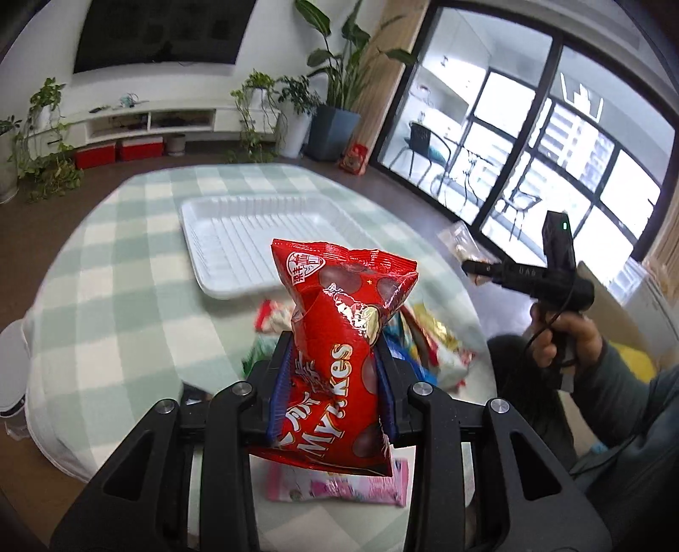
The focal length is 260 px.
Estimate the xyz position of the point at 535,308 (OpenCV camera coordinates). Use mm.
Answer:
(251, 44, 248)

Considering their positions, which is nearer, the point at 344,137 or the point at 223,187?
the point at 223,187

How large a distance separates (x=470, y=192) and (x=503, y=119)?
3.761ft

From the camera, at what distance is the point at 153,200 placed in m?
0.372

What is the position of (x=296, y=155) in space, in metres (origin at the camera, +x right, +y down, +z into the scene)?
(-0.313, -1.055, 2.182)

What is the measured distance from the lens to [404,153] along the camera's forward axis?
2.789 m

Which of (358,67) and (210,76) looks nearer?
(210,76)

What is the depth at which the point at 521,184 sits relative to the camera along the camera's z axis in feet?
8.325

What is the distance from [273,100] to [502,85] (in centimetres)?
268.9

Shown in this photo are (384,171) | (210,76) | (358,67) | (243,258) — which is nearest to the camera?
(243,258)

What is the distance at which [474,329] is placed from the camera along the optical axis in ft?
1.248

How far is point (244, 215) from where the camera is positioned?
1.347ft

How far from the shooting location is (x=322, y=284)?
4.15 inches

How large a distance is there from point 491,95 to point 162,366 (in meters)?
3.756

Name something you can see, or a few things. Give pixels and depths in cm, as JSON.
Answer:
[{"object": "red snack bag", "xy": [339, 339], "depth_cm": 9.2}, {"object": "green-and-white checked cloth", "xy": [119, 271], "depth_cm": 24.7}, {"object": "pink packet", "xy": [339, 488], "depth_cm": 16.4}]

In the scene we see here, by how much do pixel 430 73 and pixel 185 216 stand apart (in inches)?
130.87

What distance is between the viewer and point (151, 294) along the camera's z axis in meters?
0.247

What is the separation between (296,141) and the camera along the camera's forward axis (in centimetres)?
204.6
